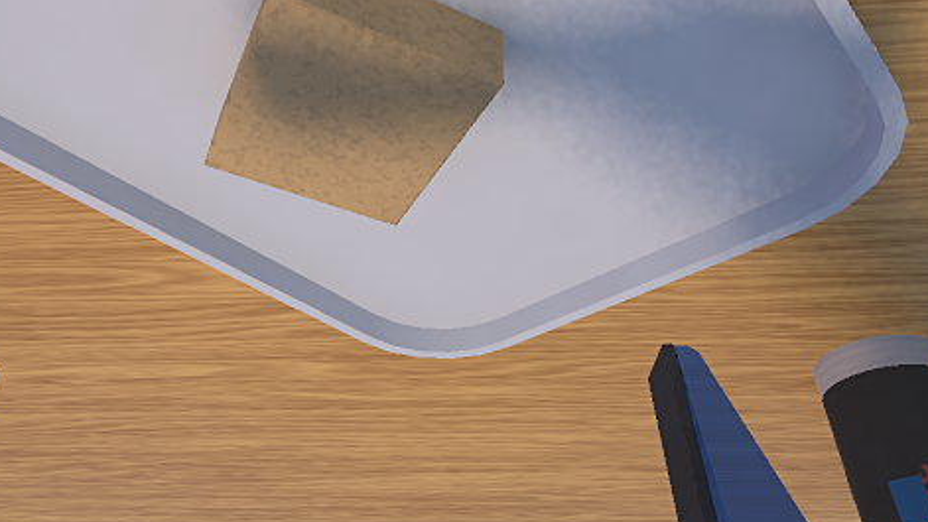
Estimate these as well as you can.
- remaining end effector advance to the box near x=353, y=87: 4 inches.
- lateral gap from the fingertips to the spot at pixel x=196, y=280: Left 4 inches.
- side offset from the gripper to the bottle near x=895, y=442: Right 8 inches.
